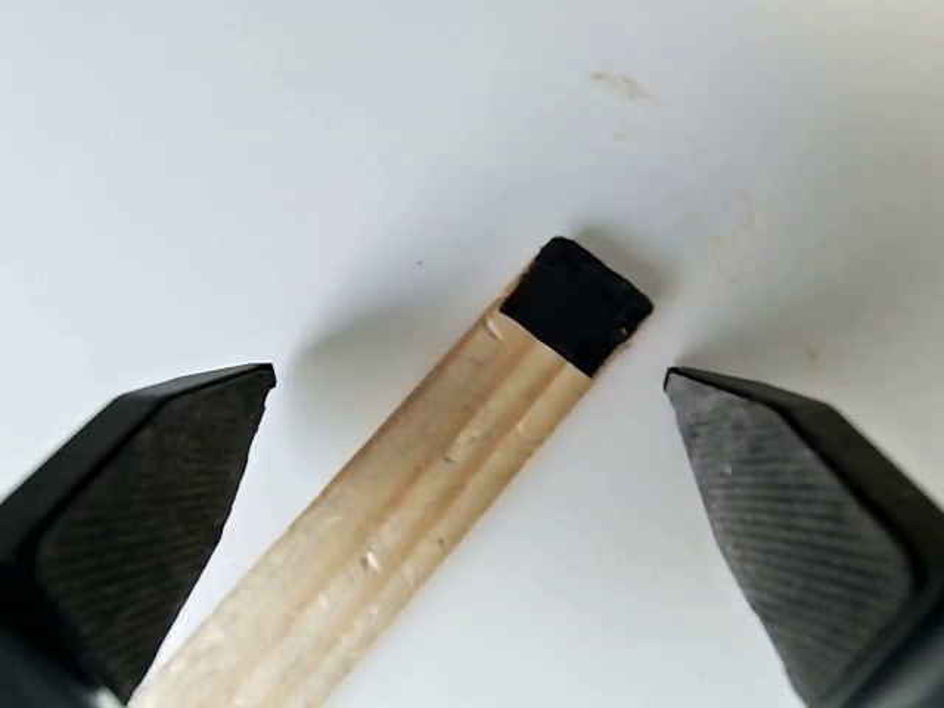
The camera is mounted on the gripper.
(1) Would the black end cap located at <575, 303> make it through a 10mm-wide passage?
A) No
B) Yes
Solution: A) No
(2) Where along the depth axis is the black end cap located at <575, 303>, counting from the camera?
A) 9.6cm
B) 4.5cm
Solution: A) 9.6cm
